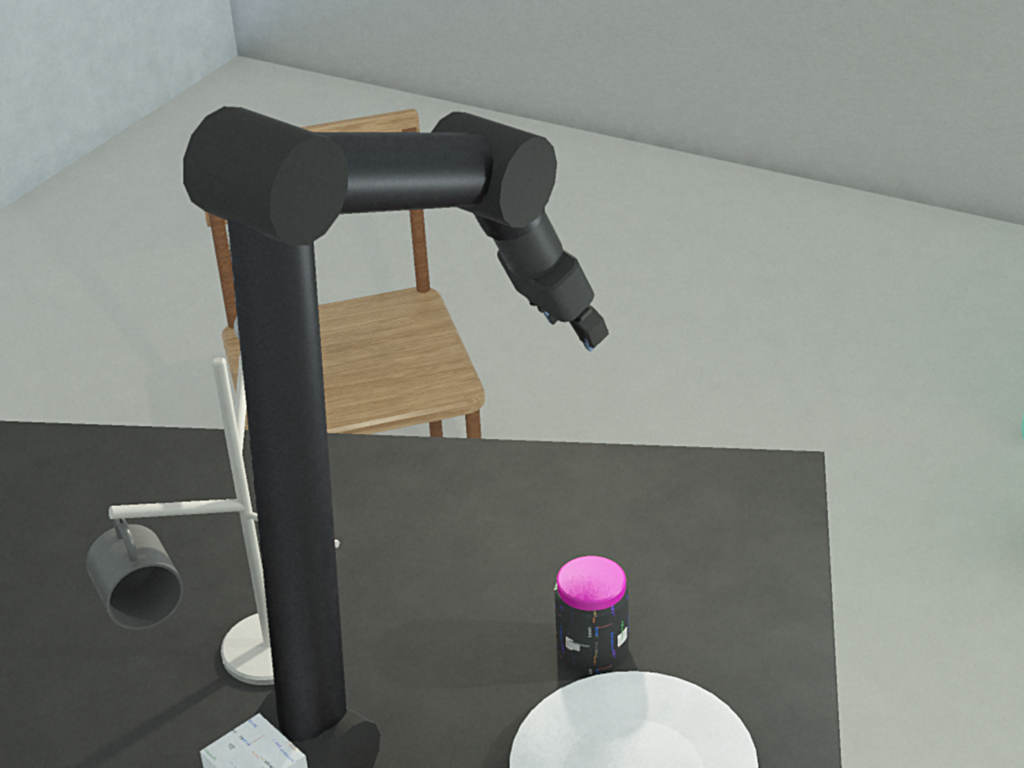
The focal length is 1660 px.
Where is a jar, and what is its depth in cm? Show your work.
Position in the image: (591, 615)
Edge pixels: (589, 556), (594, 673)
Span in the image = sqrt((594 - 589)^2 + (673 - 556)^2) = 117 px
Actual span ≈ 13.2 cm
Depth = focal length * actual span / span in the image = 1660 * 13.2 / 117 = 187.3 cm
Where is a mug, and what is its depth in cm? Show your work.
Position in the image: (142, 586)
Edge pixels: (107, 531), (159, 622)
Span in the image = sqrt((159 - 107)^2 + (622 - 531)^2) = 105 px
Actual span ≈ 11.3 cm
Depth = focal length * actual span / span in the image = 1660 * 11.3 / 105 = 178.6 cm
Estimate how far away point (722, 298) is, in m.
4.09
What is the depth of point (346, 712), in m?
1.68
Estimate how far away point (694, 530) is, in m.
2.08
